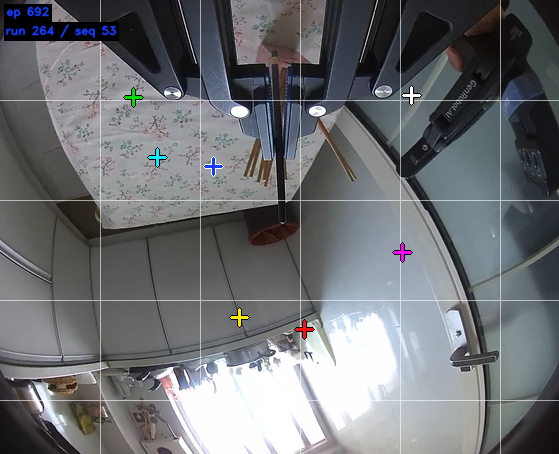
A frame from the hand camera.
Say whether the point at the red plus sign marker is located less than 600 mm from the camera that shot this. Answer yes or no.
no

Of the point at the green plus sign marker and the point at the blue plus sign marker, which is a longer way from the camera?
The point at the blue plus sign marker is further away.

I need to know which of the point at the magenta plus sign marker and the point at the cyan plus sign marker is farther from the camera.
The point at the magenta plus sign marker, by depth.

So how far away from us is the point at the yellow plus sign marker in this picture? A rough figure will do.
Approximately 968 mm.

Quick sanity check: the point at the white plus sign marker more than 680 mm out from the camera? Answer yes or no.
no

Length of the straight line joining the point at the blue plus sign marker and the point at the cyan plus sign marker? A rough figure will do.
136 mm

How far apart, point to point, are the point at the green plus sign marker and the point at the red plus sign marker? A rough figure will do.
Roughly 1382 mm in a straight line.

